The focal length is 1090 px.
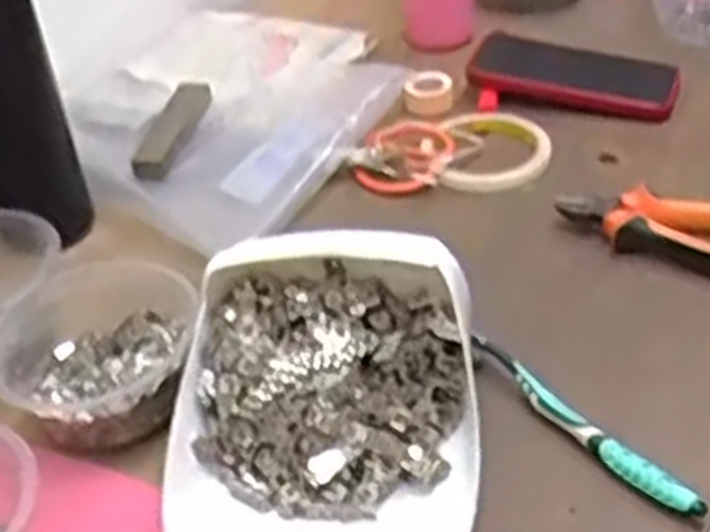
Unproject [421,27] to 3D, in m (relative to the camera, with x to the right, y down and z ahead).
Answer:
(0.059, -0.212, 0.959)

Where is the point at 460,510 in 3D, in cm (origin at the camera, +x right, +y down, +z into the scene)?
(5.3, 12.1, 54.5)

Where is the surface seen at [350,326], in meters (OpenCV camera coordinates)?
(-0.002, 0.033, 0.594)

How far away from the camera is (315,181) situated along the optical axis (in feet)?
2.585

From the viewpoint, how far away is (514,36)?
96.3 centimetres

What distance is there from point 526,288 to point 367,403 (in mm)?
160

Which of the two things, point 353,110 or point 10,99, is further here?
point 353,110

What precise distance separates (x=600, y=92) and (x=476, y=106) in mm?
100

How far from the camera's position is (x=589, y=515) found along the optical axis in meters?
0.541

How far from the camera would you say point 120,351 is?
2.083 feet

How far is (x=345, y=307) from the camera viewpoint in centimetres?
60.4

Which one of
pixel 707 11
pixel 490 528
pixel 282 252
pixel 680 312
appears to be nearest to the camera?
pixel 490 528

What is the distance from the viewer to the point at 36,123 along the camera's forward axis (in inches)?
28.56

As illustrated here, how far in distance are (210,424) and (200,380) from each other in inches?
1.00

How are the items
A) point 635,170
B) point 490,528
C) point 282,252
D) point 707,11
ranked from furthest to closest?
point 707,11, point 635,170, point 282,252, point 490,528

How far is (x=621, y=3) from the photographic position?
1.019 meters

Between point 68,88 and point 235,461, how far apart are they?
0.458 metres

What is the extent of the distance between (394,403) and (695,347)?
0.193 meters

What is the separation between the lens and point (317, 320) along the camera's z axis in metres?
0.597

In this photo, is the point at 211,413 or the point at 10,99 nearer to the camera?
the point at 211,413

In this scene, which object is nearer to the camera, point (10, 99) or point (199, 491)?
point (199, 491)

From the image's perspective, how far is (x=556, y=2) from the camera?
99.5 cm

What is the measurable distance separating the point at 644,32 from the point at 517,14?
12.5cm
